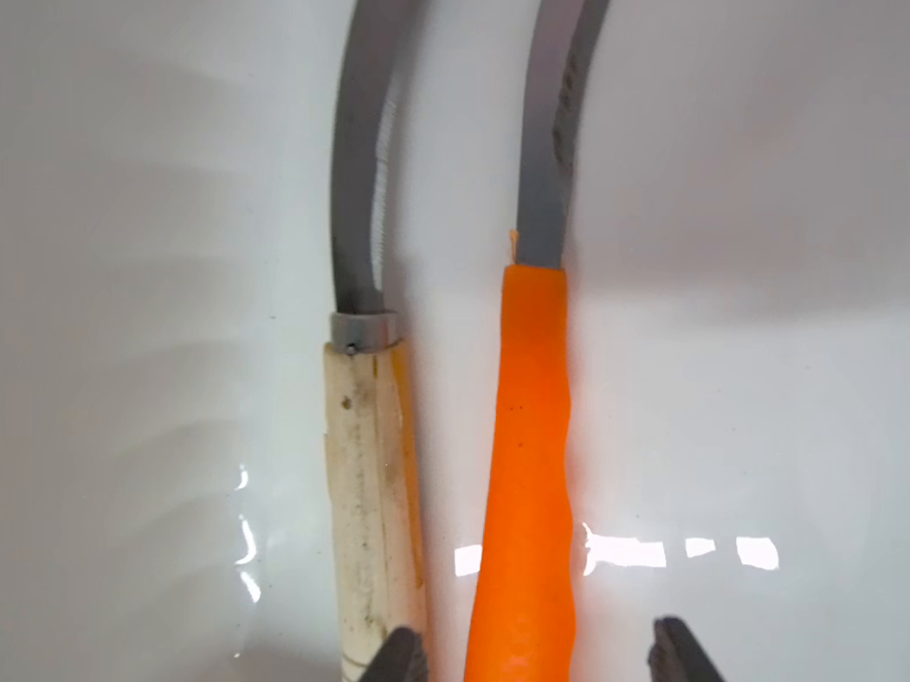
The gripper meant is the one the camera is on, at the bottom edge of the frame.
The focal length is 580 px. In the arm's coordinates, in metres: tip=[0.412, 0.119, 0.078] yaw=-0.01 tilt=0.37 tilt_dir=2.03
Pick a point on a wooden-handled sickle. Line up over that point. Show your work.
Wooden-handled sickle: pixel (370, 475)
Spot straight below the gripper: (579, 521)
Gap right in the picture ≈ -0.053 m
Gap up in the picture ≈ 0.009 m
Picture right, in the arm's axes = (cos(yaw), sin(yaw)) = (cos(-0.01), sin(-0.01)) = (1.000, -0.010)
Picture up, in the arm's axes = (-sin(yaw), cos(yaw)) = (0.010, 1.000)
Move = gap right × picture right + gap up × picture up = -0.053 × (1.000, -0.010) + 0.009 × (0.010, 1.000) = (-0.053, 0.010) m
New position = tip + move = (0.412, 0.119) + (-0.053, 0.010) = (0.359, 0.129) m
Length of the move = √((-0.053)² + 0.010²) = 0.054 m
Lined up before moving (within 0.02 m)? 0.054 ≥ 0.02, so no
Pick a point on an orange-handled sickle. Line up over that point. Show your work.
Orange-handled sickle: pixel (524, 547)
Spot straight below the gripper: (579, 521)
Gap right in the picture ≈ -0.013 m
Gap up in the picture ≈ -0.003 m
Picture right, in the arm's axes = (cos(yaw), sin(yaw)) = (cos(-0.01), sin(-0.01)) = (1.000, -0.010)
Picture up, in the arm's axes = (-sin(yaw), cos(yaw)) = (0.010, 1.000)
Move = gap right × picture right + gap up × picture up = -0.013 × (1.000, -0.010) + (-0.003) × (0.010, 1.000) = (-0.013, -0.003) m
New position = tip + move = (0.412, 0.119) + (-0.013, -0.003) = (0.399, 0.116) m
Length of the move = √((-0.013)² + (-0.003)²) = 0.013 m
Lined up before moving (within 0.02 m)? 0.013 < 0.02, so yes
